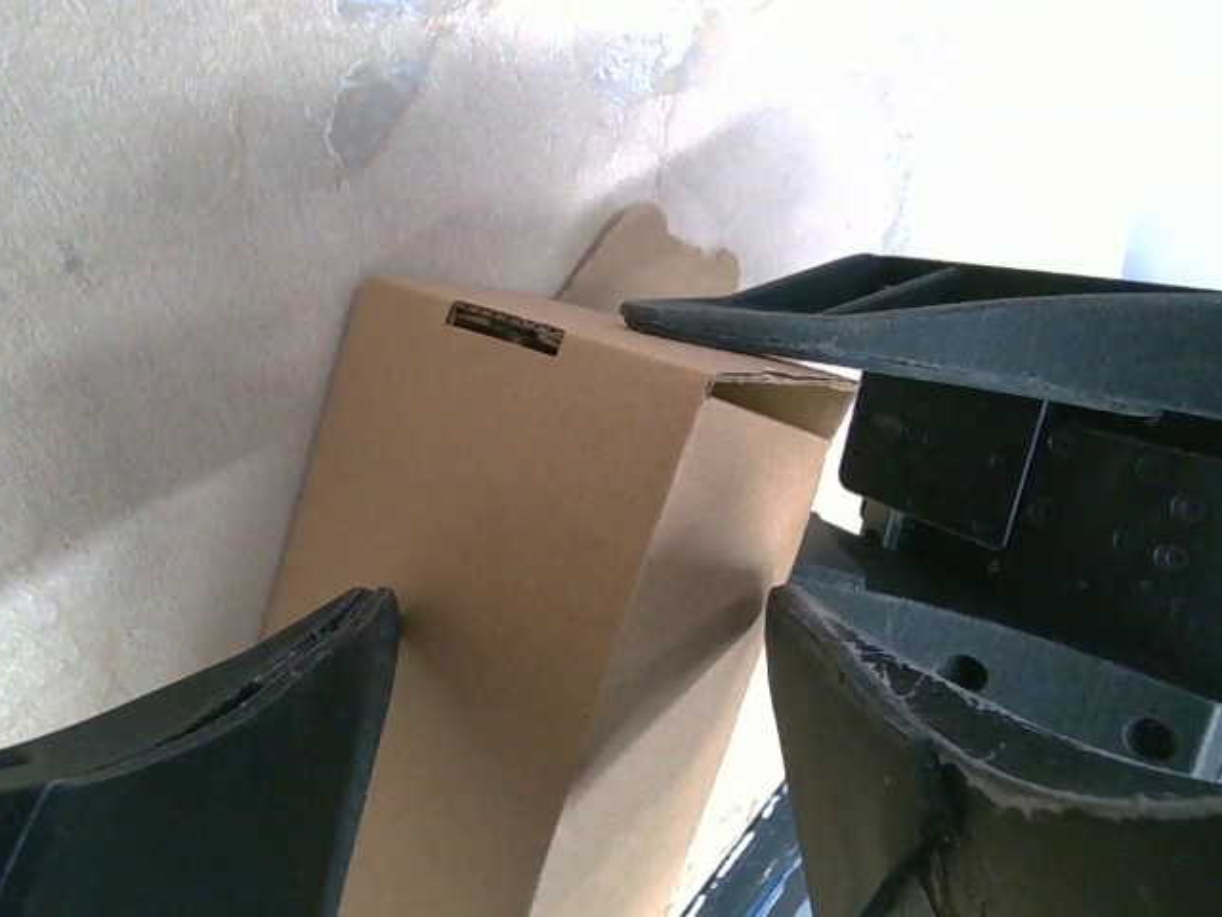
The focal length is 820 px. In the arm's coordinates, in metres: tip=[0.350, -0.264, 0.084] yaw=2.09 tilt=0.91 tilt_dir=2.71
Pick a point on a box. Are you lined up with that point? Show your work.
Box: pixel (560, 478)
Going straight down, the gripper lands at: (578, 605)
Error right in the picture ≈ -0.008 m
Error up in the picture ≈ 0.028 m
Picture right, in the arm's axes = (cos(yaw), sin(yaw)) = (cos(2.09), sin(2.09)) = (-0.496, 0.868)
Picture up, in the arm's axes = (-sin(yaw), cos(yaw)) = (-0.868, -0.496)
Move = error right * picture right + error up * picture up = -0.008 * (-0.496, 0.868) + 0.028 * (-0.868, -0.496) = (-0.020, -0.021) m
Goal = tip + move = (0.350, -0.264) + (-0.020, -0.021) = (0.330, -0.285) m
Length of the move = sqrt((-0.020)^2 + (-0.021)^2) = 0.029 m
Lined up (within 0.02 m)? 0.029 >= 0.02, so no
